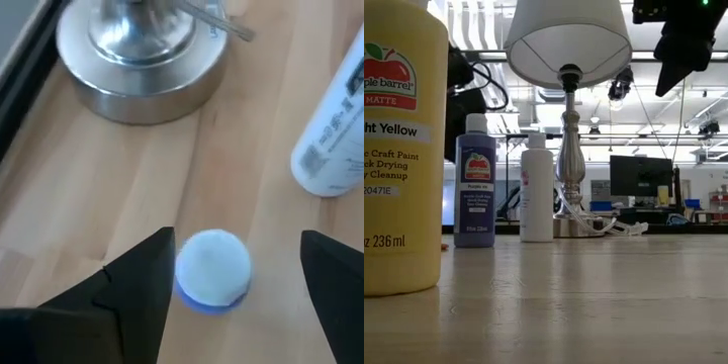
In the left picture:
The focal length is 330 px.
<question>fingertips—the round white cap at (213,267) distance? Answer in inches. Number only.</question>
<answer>0.6</answer>
